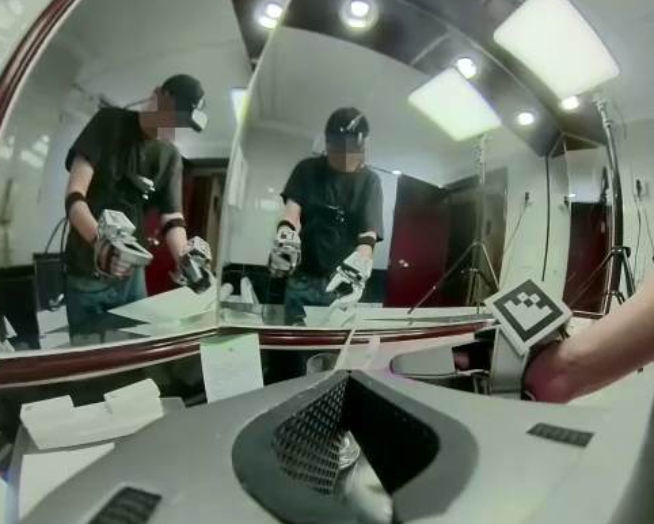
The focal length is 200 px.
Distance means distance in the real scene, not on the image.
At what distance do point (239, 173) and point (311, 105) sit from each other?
0.781 m

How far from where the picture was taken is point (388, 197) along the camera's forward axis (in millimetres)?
1895

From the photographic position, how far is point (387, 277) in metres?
1.858

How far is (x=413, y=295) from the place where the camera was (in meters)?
1.907

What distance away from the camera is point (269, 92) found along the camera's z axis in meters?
1.263

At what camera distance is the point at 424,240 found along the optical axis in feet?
6.285

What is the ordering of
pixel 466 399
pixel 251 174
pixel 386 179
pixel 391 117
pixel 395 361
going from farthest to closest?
1. pixel 386 179
2. pixel 251 174
3. pixel 391 117
4. pixel 395 361
5. pixel 466 399

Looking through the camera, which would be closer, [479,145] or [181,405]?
[181,405]

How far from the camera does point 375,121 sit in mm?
1446

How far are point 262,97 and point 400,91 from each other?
101.0 centimetres

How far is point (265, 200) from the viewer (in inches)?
66.73

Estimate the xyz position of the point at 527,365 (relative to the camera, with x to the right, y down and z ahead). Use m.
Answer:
(0.166, 0.088, 0.114)

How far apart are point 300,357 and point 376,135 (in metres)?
1.873

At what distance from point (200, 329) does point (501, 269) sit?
1871 mm

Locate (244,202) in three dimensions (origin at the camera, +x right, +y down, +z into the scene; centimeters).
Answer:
(-69.1, -49.4, 164.7)

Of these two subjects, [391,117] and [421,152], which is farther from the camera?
[421,152]

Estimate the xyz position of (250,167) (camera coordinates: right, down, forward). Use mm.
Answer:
(-663, -804, 1634)

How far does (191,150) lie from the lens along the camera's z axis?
6.110 ft

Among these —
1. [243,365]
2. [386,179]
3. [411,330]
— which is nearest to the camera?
[243,365]

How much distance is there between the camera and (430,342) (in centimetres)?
44.6

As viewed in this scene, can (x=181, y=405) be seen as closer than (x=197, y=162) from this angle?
Yes

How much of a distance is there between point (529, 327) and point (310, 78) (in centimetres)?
163.1

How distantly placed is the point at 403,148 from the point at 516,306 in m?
1.998
